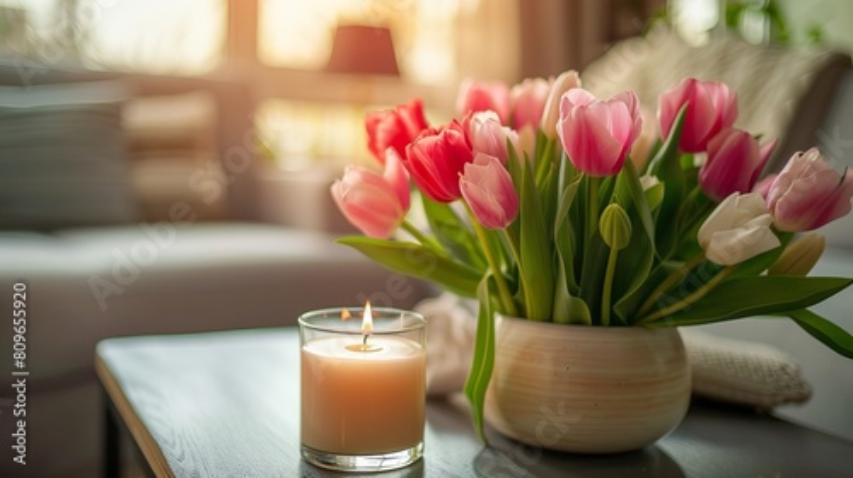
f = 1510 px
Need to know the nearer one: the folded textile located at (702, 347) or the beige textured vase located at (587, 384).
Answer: The nearer one is the beige textured vase.
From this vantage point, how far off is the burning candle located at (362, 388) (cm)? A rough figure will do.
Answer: Approximately 95 centimeters.
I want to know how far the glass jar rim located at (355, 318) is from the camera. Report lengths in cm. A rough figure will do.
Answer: Close to 101 centimeters.
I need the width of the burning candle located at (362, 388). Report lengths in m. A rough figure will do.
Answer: 0.08 meters wide.
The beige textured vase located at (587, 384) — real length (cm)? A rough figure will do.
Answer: I'd guess 13 centimeters.
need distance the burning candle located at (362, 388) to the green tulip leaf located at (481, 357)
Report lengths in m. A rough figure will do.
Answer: The distance is about 0.09 meters.
